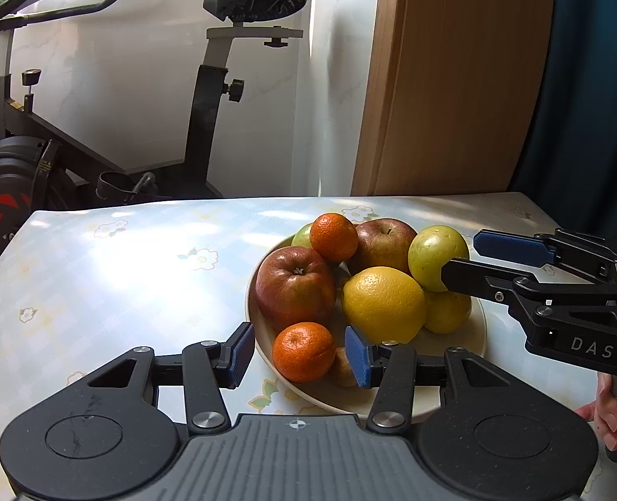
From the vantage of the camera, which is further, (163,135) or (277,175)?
(277,175)

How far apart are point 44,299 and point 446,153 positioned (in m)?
0.567

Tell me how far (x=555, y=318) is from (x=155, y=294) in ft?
0.935

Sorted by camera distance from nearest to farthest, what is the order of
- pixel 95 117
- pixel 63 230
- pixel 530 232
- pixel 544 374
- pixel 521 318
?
pixel 521 318 → pixel 544 374 → pixel 63 230 → pixel 530 232 → pixel 95 117

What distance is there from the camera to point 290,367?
170 millimetres

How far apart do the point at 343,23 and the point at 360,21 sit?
0.084 m

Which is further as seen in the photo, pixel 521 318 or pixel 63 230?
pixel 63 230

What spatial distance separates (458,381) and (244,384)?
0.161 metres

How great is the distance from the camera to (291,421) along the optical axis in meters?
0.060

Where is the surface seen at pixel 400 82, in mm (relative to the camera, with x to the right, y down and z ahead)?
(123, -222, 345)

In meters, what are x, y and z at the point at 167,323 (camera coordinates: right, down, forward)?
(-0.115, 0.059, 0.226)

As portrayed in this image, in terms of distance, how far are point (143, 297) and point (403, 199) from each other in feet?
1.159

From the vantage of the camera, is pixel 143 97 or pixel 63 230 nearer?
pixel 63 230

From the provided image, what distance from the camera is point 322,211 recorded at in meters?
0.375

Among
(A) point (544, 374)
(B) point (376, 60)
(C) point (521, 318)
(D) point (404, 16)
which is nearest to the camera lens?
(C) point (521, 318)

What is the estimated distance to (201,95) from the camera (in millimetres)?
570

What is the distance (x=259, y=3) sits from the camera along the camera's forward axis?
17.15 inches

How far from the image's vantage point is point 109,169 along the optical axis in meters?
0.605

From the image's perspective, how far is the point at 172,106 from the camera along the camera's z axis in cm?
80.8

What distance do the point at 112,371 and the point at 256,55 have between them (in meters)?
0.945

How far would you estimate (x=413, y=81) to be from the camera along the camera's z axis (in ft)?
1.134

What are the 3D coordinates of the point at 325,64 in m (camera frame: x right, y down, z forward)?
(0.040, -0.412, 0.587)

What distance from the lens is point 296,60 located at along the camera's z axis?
2.668 feet
